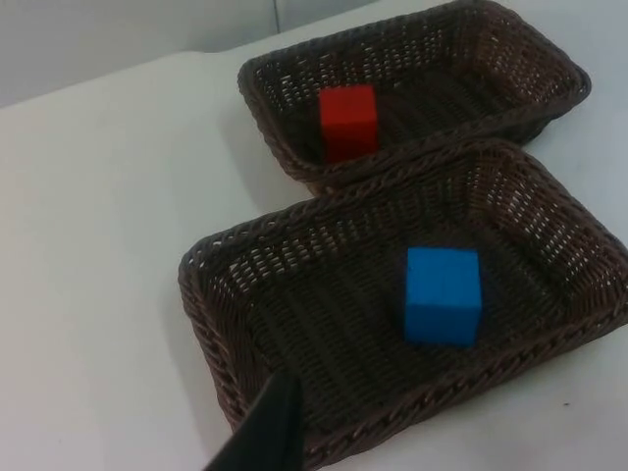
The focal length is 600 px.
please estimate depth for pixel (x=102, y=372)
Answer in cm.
Approximately 45.3 cm.
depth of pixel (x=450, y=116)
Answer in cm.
Approximately 60.2 cm.
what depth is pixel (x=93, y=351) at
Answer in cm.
Approximately 46.5 cm.
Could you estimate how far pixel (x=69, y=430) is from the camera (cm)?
Approximately 42.5 cm.
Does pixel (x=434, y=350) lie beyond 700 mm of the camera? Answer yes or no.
No.
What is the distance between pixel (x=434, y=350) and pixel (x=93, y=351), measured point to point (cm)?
Approximately 25.8 cm.
